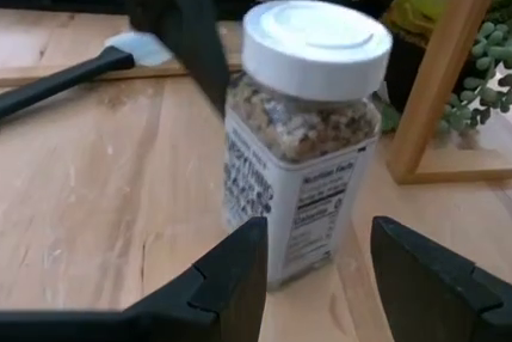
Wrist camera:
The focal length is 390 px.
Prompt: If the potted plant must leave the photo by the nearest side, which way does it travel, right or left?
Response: right

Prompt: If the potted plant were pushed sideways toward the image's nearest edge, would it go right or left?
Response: right

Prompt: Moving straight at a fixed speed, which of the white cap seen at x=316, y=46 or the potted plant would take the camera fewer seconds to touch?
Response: the white cap

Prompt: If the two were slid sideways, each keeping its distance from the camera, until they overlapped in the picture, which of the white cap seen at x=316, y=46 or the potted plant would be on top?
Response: the white cap

